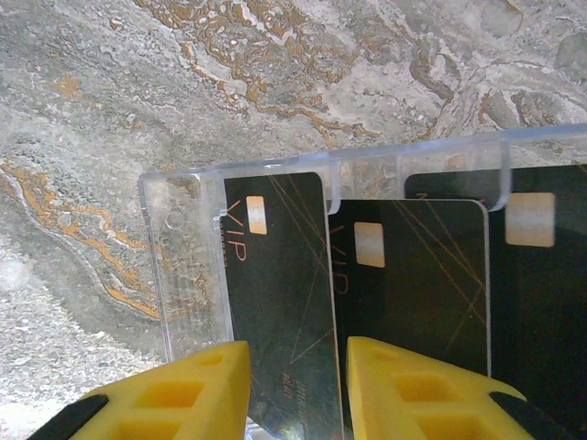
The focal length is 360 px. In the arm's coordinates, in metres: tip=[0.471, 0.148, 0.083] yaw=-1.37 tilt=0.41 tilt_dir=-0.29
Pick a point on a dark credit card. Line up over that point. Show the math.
Dark credit card: at (538, 234)
Going straight down, the gripper lands at: (295, 348)
Error right in the image ≈ 0.041 m
Error up in the image ≈ 0.034 m
Image right, in the arm's axes = (cos(yaw), sin(yaw)) = (cos(-1.37), sin(-1.37)) = (0.199, -0.980)
Image up, in the arm's axes = (-sin(yaw), cos(yaw)) = (0.980, 0.199)
Move = error right × image right + error up × image up = 0.041 × (0.199, -0.980) + 0.034 × (0.980, 0.199) = (0.041, -0.033) m
Goal = tip + move = (0.471, 0.148) + (0.041, -0.033) = (0.512, 0.115) m
Distance to move = √(0.041² + (-0.033)²) = 0.053 m
Lined up before the move (within 0.02 m)? 0.053 ≥ 0.02, so no
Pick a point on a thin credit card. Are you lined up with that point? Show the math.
Thin credit card: at (410, 257)
Going straight down, the gripper lands at: (295, 348)
Error right in the image ≈ 0.022 m
Error up in the image ≈ 0.027 m
Image right, in the arm's axes = (cos(yaw), sin(yaw)) = (cos(-1.37), sin(-1.37)) = (0.199, -0.980)
Image up, in the arm's axes = (-sin(yaw), cos(yaw)) = (0.980, 0.199)
Move = error right × image right + error up × image up = 0.022 × (0.199, -0.980) + 0.027 × (0.980, 0.199) = (0.031, -0.016) m
Goal = tip + move = (0.471, 0.148) + (0.031, -0.016) = (0.502, 0.132) m
Distance to move = √(0.031² + (-0.016)²) = 0.035 m
Lined up (within 0.02 m)? 0.035 ≥ 0.02, so no
